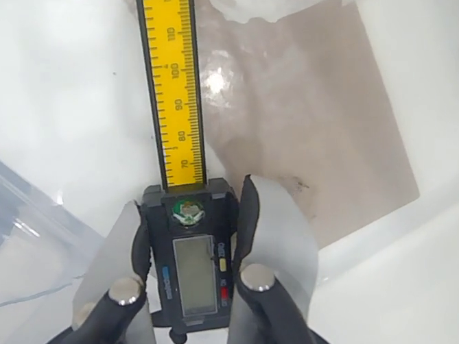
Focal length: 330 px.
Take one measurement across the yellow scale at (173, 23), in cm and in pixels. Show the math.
Physical span ~ 1.5 cm
Edges: (142, 26), (193, 22)
Apparent span = sqrt((193 - 142)**2 + (26 - 22)**2) = 51 px
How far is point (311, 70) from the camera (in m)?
0.108
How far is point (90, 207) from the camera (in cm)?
13.2
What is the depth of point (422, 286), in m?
0.152
